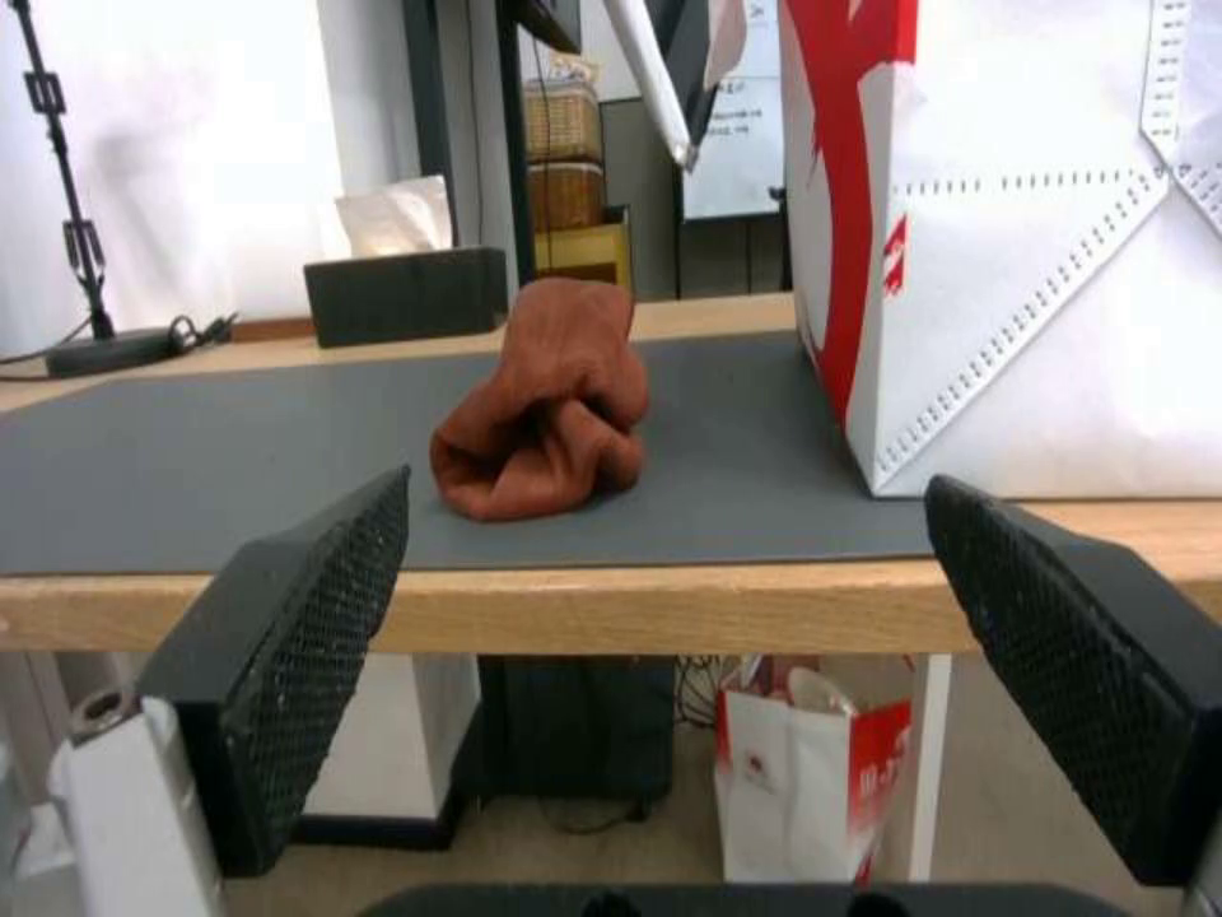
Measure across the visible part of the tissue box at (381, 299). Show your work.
Physical size ≈ 24.3 cm
Endpoints: (310, 306), (506, 287)
Size in pixels = √((506 - 310)² + (306 - 287)²) = 197 px
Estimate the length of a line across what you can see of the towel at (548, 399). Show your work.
Physical size ≈ 8.8 cm
Endpoints: (465, 399), (647, 399)
Size in pixels = 647 - 465 = 182 px
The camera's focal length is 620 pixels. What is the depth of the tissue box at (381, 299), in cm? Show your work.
Distance = focal length · physical size / size in pixels = 620 · 24.3 / 197 = 76.5 cm
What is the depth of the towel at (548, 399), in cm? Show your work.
Distance = focal length · physical size / size in pixels = 620 · 8.8 / 182 = 30.0 cm
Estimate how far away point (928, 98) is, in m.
0.228
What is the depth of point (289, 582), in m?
0.086
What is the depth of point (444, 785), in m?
1.173
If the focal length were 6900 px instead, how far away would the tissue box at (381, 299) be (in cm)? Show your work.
Distance = focal length · physical size / size in pixels = 6900 · 24.3 / 197 = 851.1 cm
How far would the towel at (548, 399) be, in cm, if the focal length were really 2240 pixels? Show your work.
Distance = focal length · physical size / size in pixels = 2240 · 8.8 / 182 = 108.3 cm
